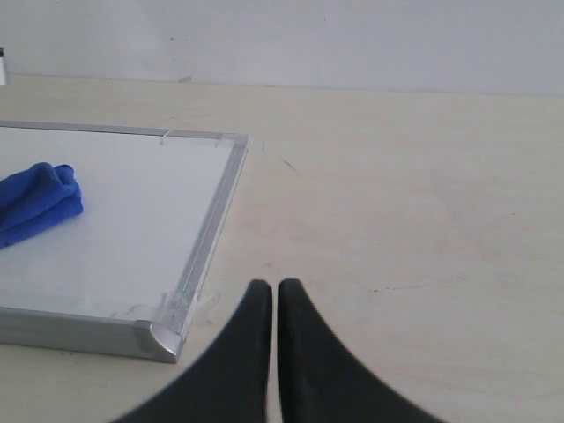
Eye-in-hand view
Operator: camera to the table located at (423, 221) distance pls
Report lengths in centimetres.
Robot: about 40.2 centimetres
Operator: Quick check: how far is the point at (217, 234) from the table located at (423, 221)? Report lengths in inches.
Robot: about 7.4 inches
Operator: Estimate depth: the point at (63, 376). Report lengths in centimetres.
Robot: about 28.1 centimetres
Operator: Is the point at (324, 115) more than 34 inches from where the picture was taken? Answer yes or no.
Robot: no
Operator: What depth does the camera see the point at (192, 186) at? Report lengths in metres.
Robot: about 0.437 metres
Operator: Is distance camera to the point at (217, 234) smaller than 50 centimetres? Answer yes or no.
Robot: yes
